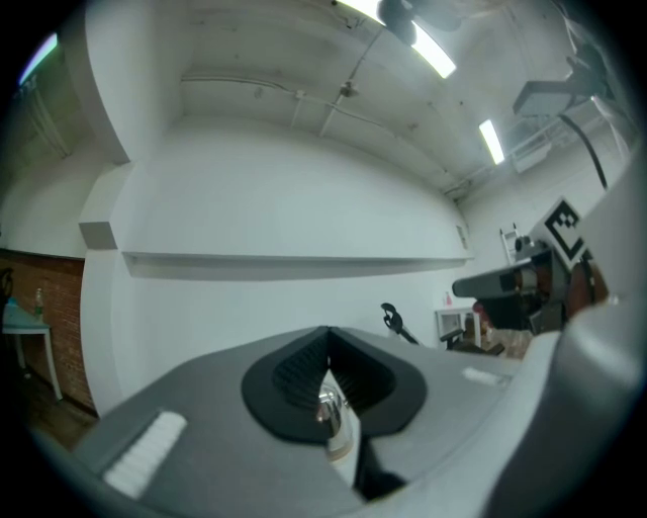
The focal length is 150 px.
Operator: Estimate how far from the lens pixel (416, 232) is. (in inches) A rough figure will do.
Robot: It's roughly 65 in from the lens.
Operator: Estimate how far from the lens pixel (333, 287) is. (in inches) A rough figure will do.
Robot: It's roughly 47 in from the lens.
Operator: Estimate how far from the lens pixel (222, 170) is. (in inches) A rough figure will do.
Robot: It's roughly 37 in from the lens.
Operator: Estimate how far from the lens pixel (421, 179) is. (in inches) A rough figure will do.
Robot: It's roughly 91 in from the lens.
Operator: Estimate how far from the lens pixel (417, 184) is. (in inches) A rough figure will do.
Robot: It's roughly 85 in from the lens.
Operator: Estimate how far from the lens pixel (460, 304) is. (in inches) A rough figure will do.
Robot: It's roughly 60 in from the lens.
